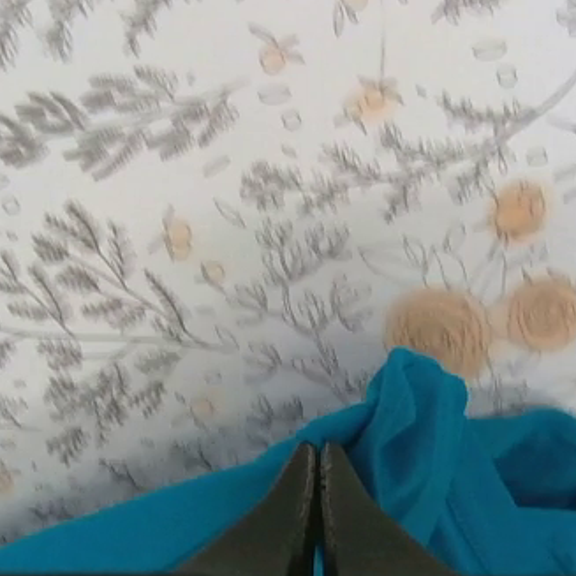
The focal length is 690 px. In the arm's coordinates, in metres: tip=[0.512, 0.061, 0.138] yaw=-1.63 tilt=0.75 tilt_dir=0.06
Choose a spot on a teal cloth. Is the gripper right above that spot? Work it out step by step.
Teal cloth: pixel (522, 495)
Going straight down, the gripper lands at: (357, 376)
Error right in the picture ≈ 0.060 m
Error up in the picture ≈ -0.037 m
Picture right, in the arm's axes = (cos(yaw), sin(yaw)) = (cos(-1.63), sin(-1.63)) = (-0.059, -0.998)
Picture up, in the arm's axes = (-sin(yaw), cos(yaw)) = (0.998, -0.059)
Move = error right · picture right + error up · picture up = 0.060 · (-0.059, -0.998) + (-0.037) · (0.998, -0.059) = (-0.040, -0.058) m
Goal = tip + move = (0.512, 0.061) + (-0.040, -0.058) = (0.472, 0.003) m
Length of the move = √((-0.040)² + (-0.058)²) = 0.070 m
Lined up (within 0.02 m)? 0.070 ≥ 0.02, so no
